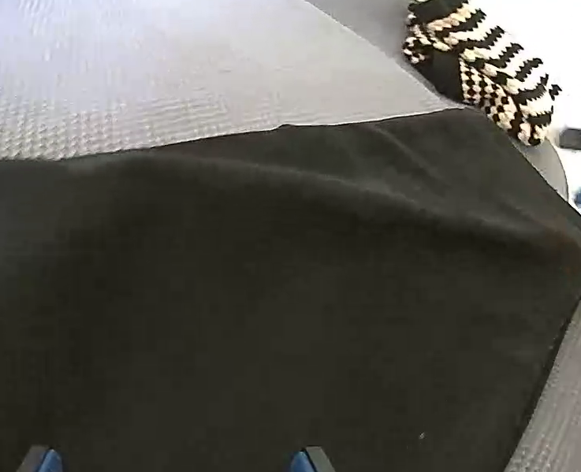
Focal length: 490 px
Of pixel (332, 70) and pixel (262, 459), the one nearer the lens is pixel (262, 459).
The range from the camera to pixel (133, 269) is 163 mm.
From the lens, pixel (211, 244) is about 187 mm away.
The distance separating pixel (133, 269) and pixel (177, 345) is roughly 32 mm.
